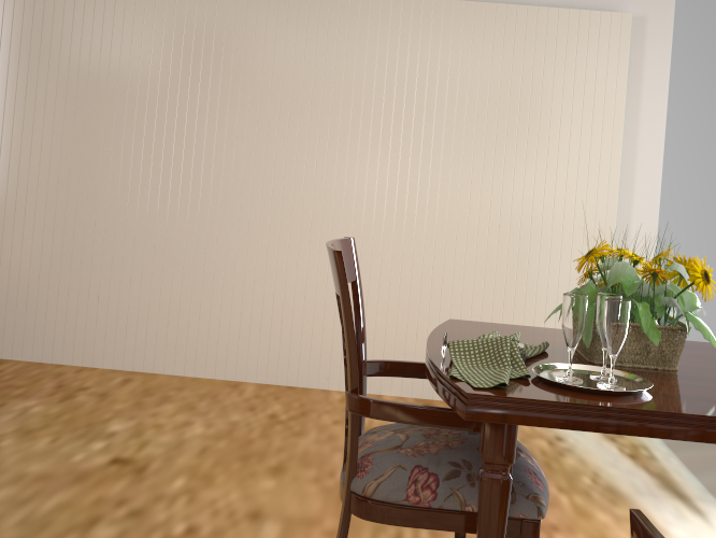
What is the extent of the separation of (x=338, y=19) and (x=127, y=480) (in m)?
2.39

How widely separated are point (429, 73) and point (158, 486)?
7.68ft

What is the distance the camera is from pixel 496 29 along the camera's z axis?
14.8 ft

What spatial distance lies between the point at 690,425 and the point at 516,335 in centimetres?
55

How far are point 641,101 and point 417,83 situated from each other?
43.5 inches

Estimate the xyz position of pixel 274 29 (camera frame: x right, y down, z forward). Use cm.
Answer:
(-41, -117, 458)

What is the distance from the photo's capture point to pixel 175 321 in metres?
4.76

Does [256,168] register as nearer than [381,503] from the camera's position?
No

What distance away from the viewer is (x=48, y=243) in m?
4.76

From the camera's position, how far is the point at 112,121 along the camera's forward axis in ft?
15.4

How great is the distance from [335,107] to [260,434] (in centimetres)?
162

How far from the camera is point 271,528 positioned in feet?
9.72

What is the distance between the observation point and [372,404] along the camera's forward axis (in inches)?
67.1

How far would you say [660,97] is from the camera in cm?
458

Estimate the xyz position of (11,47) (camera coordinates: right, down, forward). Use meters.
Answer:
(-1.73, -1.10, 4.67)

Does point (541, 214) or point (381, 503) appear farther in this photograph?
point (541, 214)

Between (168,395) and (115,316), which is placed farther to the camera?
(115,316)

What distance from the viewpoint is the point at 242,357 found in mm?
4760

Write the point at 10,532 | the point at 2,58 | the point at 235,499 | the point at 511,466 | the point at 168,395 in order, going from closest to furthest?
the point at 511,466 → the point at 10,532 → the point at 235,499 → the point at 168,395 → the point at 2,58

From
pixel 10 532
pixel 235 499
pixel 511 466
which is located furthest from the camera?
pixel 235 499

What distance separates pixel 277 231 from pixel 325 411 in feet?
2.99

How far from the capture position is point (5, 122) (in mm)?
4713

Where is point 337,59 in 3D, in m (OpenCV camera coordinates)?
(-0.10, -1.02, 4.58)
